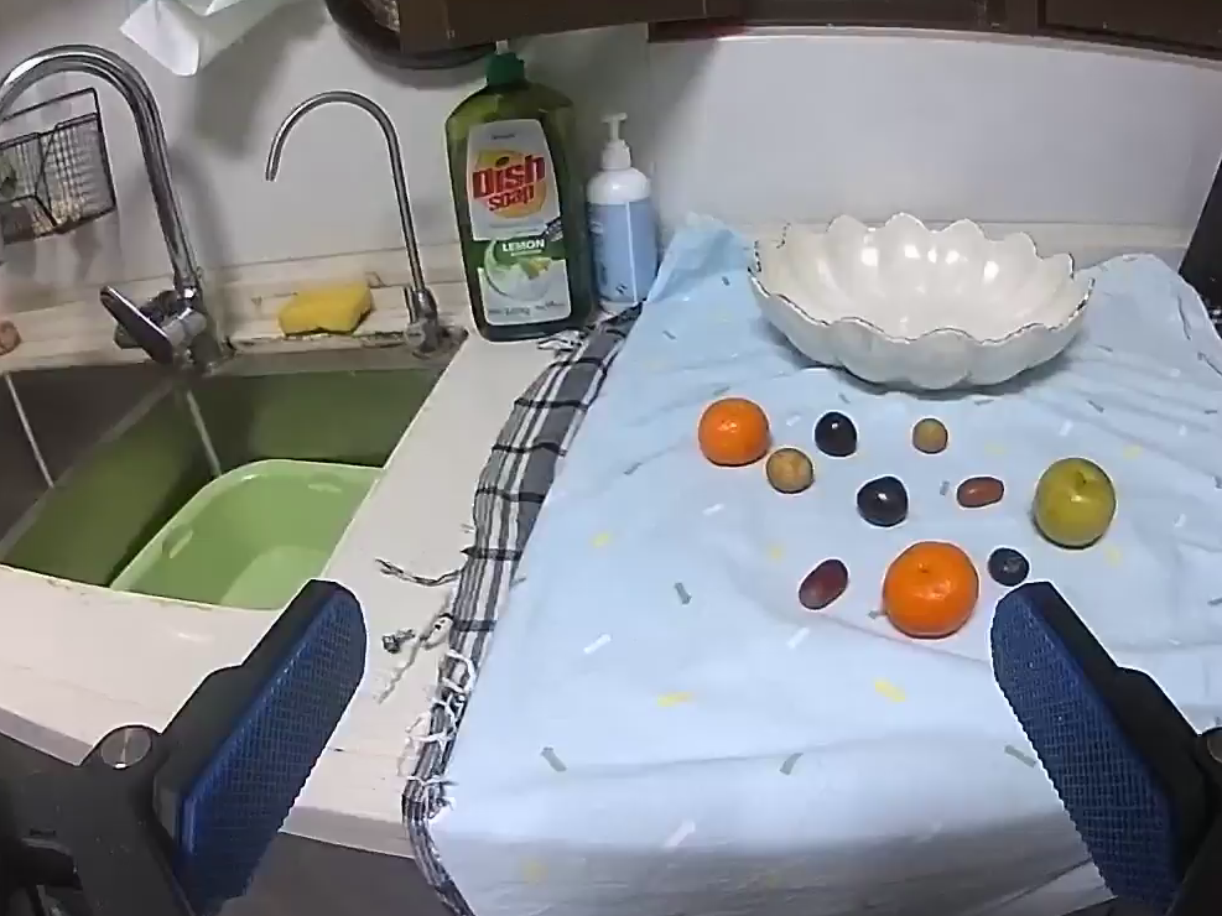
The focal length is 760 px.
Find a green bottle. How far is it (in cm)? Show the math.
Pixel: (518, 196)
Edges: (455, 203), (582, 185)
Apparent size = √((582 - 455)² + (203 - 185)²) = 128 px
Physical size ≈ 11.0 cm
Distance from the camera = focal length · physical size / apparent size = 760 · 11.0 / 128 = 65.3 cm
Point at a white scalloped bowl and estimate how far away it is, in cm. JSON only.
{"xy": [904, 302], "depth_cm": 67.4}
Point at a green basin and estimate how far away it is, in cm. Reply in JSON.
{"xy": [264, 525], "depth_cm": 71.5}
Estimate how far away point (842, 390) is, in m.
0.551
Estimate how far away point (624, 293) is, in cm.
70.1
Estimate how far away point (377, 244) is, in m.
0.764
